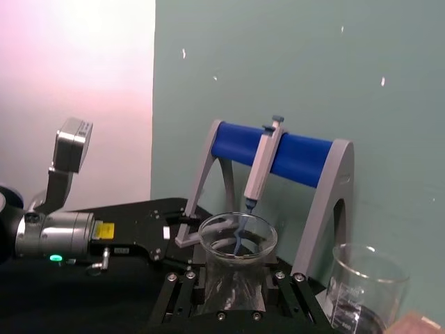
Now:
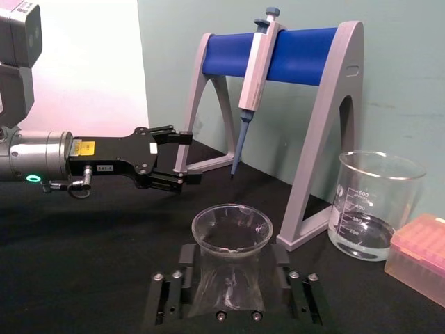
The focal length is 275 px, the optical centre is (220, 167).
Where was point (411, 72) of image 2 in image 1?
[394, 180]
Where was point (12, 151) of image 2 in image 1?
[42, 234]
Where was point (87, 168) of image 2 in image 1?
[106, 250]
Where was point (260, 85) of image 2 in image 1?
[264, 179]
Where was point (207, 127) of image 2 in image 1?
[208, 194]
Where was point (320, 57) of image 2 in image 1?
[318, 163]
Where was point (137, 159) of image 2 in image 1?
[151, 244]
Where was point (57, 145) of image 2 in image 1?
[83, 229]
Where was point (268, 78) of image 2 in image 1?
[271, 171]
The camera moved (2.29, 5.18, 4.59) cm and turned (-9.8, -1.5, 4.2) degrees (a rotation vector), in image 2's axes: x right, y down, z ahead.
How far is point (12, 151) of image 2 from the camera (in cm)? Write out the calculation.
Match in image 1: (42, 234)
Lens distortion: small
Corrected for the turn = (42, 234) rotated by (9.8, 1.5, -4.2) degrees = (61, 197)
Shift in x = 61 - 12 = 49 px
Pixels from centre = 61 - 220 = -159 px
Depth = (focal length × move right - pixels from centre × move ahead) / shift = (275 × 2.29 - (-159) × 4.59) / 49 = (629.75 - (-729.81)) / 49 = 1359.56 / 49 = 27.7 cm
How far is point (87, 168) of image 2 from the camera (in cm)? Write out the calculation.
Match in image 1: (106, 250)
Lens distortion: small
Corrected for the turn = (106, 250) rotated by (9.8, 1.5, -4.2) degrees = (123, 208)
Shift in y = 208 - 168 = 40 px
Pixels from centre = 208 - 167 = 41 px
Depth = (focal length × move down - pixels from centre × move ahead) / shift = (275 × 5.18 - 41 × 4.59) / 40 = (1424.5 - 188.19) / 40 = 1236.31 / 40 = 30.9 cm
